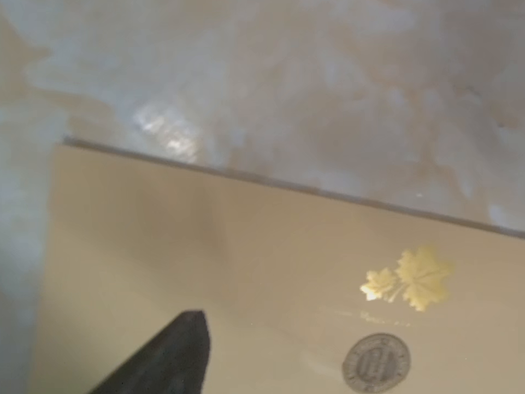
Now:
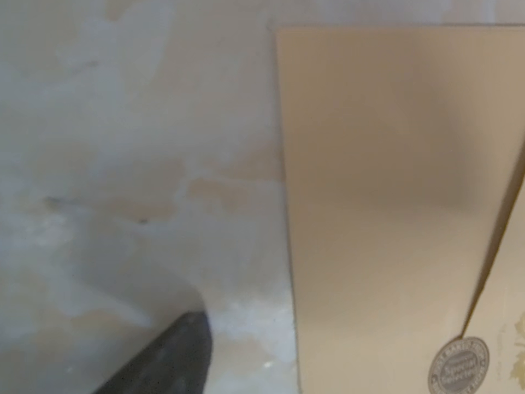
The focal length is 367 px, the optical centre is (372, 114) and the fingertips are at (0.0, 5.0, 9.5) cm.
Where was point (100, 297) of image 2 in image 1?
[457, 160]
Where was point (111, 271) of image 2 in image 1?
[470, 147]
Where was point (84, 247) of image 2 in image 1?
[467, 124]
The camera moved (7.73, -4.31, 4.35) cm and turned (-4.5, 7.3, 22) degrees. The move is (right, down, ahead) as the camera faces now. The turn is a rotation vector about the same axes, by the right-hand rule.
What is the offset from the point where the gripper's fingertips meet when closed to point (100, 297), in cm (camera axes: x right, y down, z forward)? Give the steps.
Same point in image 1: (457, 160)
Lens distortion: small
With the camera's turn undone = (457, 160) rotated by (4.5, -7.3, -22) degrees = (415, 105)
Shift in x = 415 - 100 = 315 px
Pixels from centre = 415 - 372 = 43 px
Depth = (focal length * move right - pixels from centre * move ahead) / shift = (367 * 7.73 - 43 * 4.35) / 315 = (2836.91 - 187.05) / 315 = 2649.86 / 315 = 8.4 cm
Right of the camera ~ -6.3 cm
Down from the camera ~ 3.9 cm
Offset = (right, down, depth) - fingertips = (-6.3, 3.9, 8.4) - (0.0, 5.0, 9.5) = (-6.3, -1.1, -1.1) cm
Between the fingers? no
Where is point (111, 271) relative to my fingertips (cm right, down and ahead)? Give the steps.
Same point in image 1: (470, 147)
Lens distortion: small
With the camera's turn undone = (470, 147) rotated by (4.5, -7.3, -22) degrees = (422, 89)
Shift in x = 422 - 111 = 311 px
Pixels from centre = 422 - 372 = 50 px
Depth = (focal length * move right - pixels from centre * move ahead) / shift = (367 * 7.73 - 50 * 4.35) / 311 = (2836.91 - 217.5) / 311 = 2619.41 / 311 = 8.4 cm
Right of the camera ~ -6.0 cm
Down from the camera ~ 3.4 cm
Offset = (right, down, depth) - fingertips = (-6.0, 3.4, 8.4) - (0.0, 5.0, 9.5) = (-6.0, -1.6, -1.1) cm
Between the fingers? no
